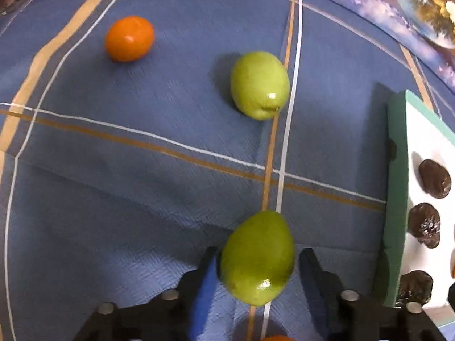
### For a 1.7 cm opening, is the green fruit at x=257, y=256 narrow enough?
no

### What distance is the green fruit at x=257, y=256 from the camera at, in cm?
about 10.1 cm

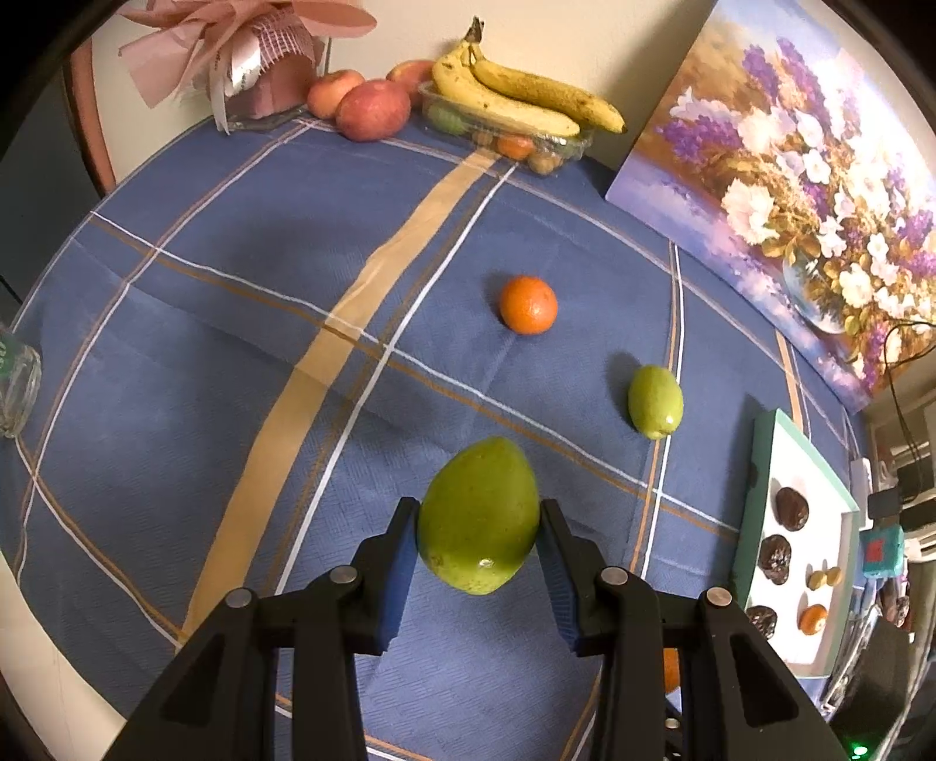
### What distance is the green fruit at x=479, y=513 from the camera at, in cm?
about 9.9 cm

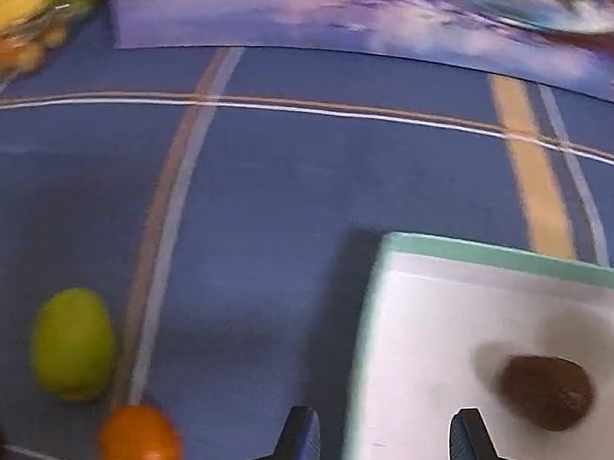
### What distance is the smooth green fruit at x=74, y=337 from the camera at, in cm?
about 17.0 cm

